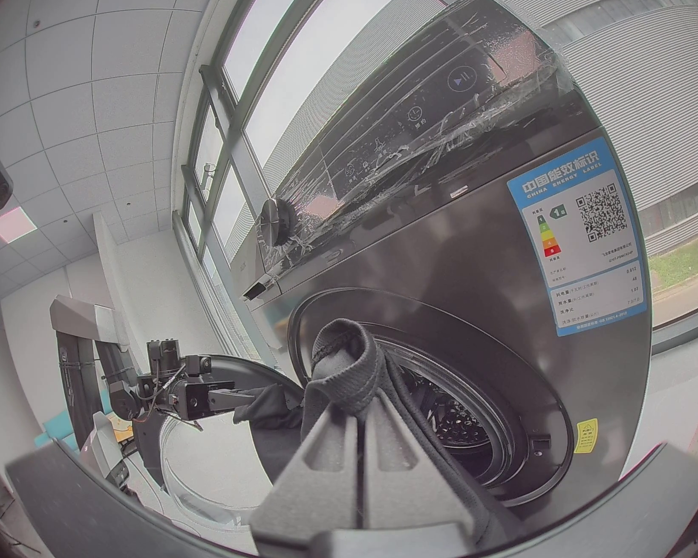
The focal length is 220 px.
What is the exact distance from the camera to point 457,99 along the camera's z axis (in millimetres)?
99

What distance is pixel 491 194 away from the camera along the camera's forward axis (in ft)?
0.38

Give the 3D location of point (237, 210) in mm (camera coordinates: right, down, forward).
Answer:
(-1082, -658, 1961)

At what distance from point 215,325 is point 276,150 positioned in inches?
130.81

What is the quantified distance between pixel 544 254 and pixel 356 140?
15.9cm

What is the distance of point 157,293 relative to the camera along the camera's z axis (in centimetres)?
312.5

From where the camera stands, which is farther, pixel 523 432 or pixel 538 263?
pixel 523 432

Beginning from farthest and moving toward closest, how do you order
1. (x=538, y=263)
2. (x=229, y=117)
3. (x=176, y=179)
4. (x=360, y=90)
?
(x=176, y=179), (x=229, y=117), (x=360, y=90), (x=538, y=263)

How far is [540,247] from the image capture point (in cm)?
10.8

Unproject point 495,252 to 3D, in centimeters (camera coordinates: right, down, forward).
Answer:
(9.6, -1.7, 12.8)

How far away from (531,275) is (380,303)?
133mm

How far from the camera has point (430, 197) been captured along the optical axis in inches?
5.55

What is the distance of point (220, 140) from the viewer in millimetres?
1697

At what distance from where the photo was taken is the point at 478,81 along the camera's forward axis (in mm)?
87

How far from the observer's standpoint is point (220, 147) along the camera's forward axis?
5.699 ft

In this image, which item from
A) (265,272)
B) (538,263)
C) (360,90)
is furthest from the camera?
(265,272)

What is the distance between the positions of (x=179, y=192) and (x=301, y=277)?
154.21 inches

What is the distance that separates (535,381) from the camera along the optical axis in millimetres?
137

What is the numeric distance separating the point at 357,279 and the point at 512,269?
13.7 cm

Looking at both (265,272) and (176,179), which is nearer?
(265,272)

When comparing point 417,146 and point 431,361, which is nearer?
point 417,146

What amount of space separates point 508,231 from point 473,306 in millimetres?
61

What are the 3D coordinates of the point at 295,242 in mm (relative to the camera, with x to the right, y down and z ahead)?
(-61, -42, 249)
